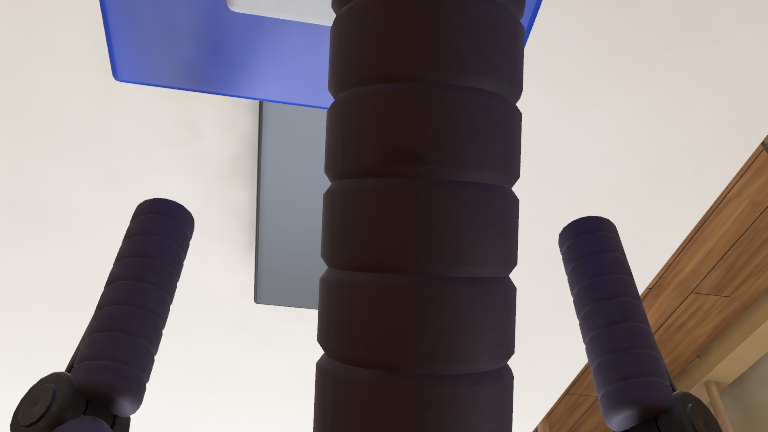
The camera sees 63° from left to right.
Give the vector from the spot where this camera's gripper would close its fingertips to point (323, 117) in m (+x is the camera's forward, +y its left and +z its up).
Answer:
(0.106, 0.023, 0.019)

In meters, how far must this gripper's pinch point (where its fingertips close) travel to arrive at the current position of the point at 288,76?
0.035

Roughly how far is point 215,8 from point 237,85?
0.067ft

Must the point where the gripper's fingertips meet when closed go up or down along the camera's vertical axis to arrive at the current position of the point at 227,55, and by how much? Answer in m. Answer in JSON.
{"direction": "up", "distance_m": 0.019}

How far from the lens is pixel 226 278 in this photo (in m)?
0.352

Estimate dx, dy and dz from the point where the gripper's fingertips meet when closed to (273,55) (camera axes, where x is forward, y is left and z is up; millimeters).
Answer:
(17, 26, 19)

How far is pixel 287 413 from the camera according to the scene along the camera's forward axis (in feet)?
1.558

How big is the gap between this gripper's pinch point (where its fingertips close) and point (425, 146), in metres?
0.092

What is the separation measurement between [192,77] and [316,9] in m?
0.044

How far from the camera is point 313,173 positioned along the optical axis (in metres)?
0.257

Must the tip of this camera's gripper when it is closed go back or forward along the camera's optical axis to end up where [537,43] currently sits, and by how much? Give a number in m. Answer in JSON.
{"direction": "forward", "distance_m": 0.113}

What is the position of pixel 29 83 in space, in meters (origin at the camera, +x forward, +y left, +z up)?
(0.257, 0.144, 0.054)

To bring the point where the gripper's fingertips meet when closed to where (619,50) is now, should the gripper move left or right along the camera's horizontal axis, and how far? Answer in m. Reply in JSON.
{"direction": "right", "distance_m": 0.091}

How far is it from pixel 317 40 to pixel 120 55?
0.046m

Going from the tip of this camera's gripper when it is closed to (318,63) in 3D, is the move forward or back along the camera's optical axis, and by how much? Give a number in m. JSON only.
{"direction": "forward", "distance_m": 0.019}

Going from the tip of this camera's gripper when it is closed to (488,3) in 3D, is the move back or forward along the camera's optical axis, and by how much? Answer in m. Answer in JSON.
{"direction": "back", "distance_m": 0.090}

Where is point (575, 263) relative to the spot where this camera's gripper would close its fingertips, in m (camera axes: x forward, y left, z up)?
(0.013, -0.043, -0.029)

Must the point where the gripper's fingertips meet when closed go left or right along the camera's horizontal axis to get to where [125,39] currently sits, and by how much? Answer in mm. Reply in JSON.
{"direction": "left", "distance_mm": 59}

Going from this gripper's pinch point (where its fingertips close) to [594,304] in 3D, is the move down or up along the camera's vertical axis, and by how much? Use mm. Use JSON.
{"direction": "down", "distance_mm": 37}

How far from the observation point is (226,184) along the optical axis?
0.298 metres
